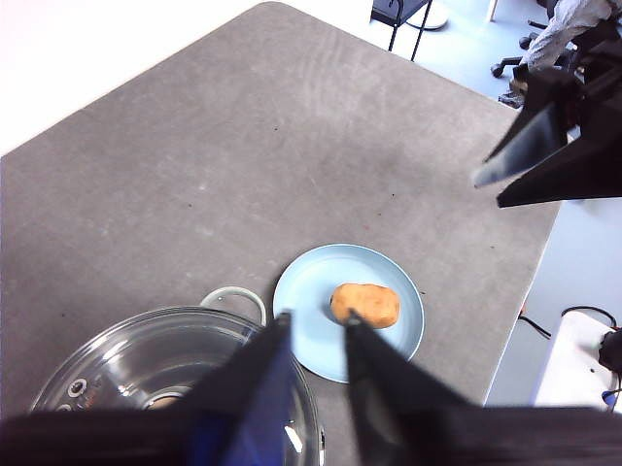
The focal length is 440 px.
the depth at the blue plate @ (306, 292)?
1) 61.3 centimetres
2) 41.3 centimetres
1
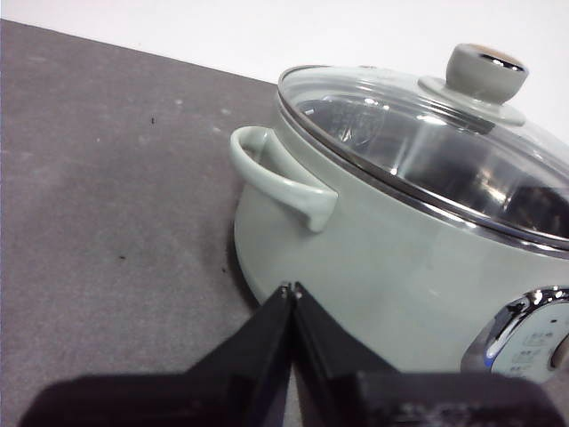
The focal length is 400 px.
the depth at the spot at pixel (314, 49)?
1) 75.0 centimetres
2) 116.8 centimetres
3) 48.2 centimetres
1
